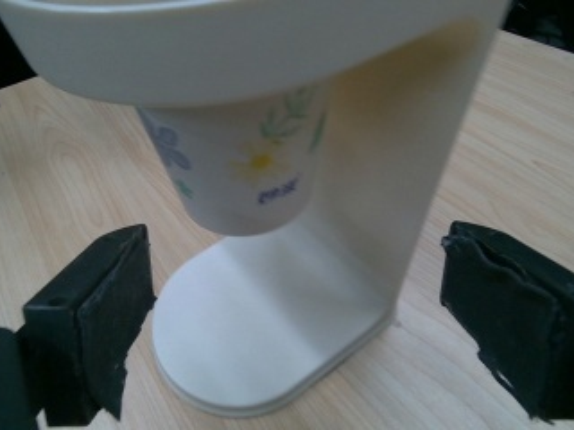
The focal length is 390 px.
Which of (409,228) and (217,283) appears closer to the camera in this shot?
(409,228)

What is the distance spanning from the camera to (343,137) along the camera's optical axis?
0.532ft

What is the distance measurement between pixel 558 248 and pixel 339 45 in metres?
0.249

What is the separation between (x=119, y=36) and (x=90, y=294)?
0.044 meters

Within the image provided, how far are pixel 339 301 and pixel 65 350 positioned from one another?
0.172 metres

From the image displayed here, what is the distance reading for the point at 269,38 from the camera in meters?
0.064

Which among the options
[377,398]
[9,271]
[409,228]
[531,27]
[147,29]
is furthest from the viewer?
[531,27]

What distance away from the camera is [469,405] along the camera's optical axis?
19.3 centimetres

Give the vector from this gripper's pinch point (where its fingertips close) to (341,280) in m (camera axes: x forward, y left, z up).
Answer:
(0.108, -0.028, -0.030)

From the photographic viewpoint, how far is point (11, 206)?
289 millimetres

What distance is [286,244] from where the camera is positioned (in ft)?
0.796

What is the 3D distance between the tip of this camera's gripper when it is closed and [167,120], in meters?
0.047

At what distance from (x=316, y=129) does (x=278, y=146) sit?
0.61 inches

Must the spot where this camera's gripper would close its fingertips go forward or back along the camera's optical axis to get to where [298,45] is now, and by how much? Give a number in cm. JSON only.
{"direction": "back", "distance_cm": 4.6}

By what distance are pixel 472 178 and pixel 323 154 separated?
16.8 centimetres

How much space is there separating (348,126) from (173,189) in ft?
0.596

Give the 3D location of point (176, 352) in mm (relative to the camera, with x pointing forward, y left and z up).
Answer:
(202, 58, -72)

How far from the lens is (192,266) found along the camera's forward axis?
237 millimetres

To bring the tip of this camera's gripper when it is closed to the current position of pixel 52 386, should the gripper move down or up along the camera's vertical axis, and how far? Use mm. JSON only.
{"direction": "down", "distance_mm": 22}

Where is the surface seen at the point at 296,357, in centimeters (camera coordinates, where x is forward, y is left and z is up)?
(20.0, -0.5, -7.3)

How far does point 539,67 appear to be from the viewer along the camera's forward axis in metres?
0.399

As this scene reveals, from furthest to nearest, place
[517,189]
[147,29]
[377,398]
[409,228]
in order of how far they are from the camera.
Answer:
[517,189]
[377,398]
[409,228]
[147,29]

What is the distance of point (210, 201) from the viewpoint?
12.4 centimetres

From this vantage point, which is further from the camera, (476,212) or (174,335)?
(476,212)

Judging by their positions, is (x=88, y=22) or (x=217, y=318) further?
(x=217, y=318)

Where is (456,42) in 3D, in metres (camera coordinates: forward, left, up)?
(0.106, -0.045, 0.046)

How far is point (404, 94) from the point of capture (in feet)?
0.415
